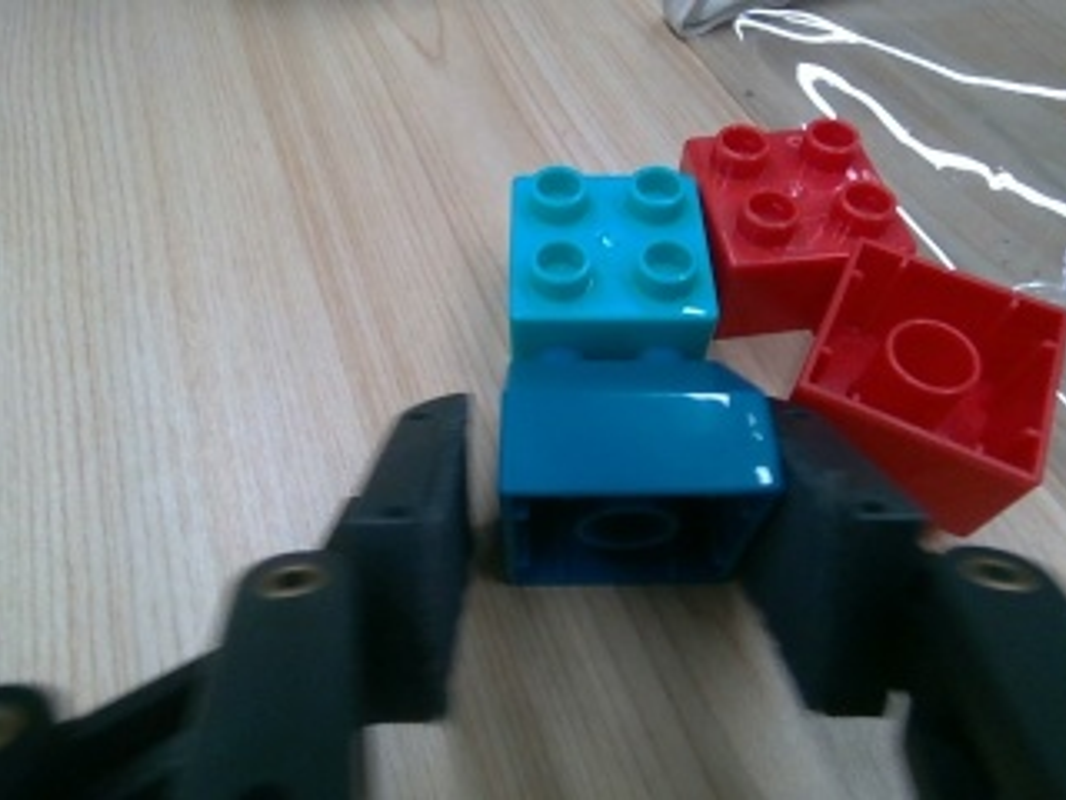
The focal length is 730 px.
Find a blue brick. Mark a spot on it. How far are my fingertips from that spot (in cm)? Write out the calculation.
Where the fingertips would meet: pixel (599, 456), depth ≈ 11.2 cm
Blue brick: pixel (607, 251), depth ≈ 11.4 cm
Ahead = object depth − fingertip depth = 11.4 − 11.2 = 0.2 cm
Right of the fingertips ≈ 0.2 cm
Down from the fingertips ≈ -3.2 cm
Distance = √(ahead² + right² + down²) = √(0.2² + 0.2² + (-3.2)²) = 3.2 cm
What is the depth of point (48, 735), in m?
0.05
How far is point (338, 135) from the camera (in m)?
0.16
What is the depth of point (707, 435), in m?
0.08
